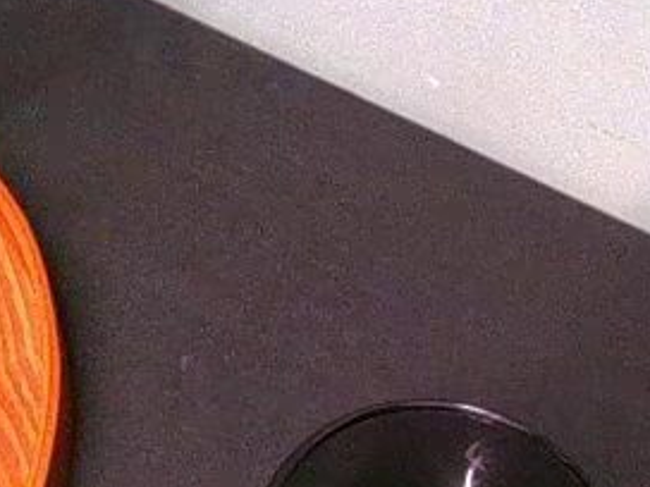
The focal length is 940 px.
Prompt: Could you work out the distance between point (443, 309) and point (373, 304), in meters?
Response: around 0.021 m

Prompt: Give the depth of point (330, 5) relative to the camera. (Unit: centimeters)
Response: around 35.6 cm

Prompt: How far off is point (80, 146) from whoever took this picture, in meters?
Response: around 0.329 m

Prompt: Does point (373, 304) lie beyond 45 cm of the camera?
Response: no

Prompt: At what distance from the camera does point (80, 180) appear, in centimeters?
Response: around 31.6 cm

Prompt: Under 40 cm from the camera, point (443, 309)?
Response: yes

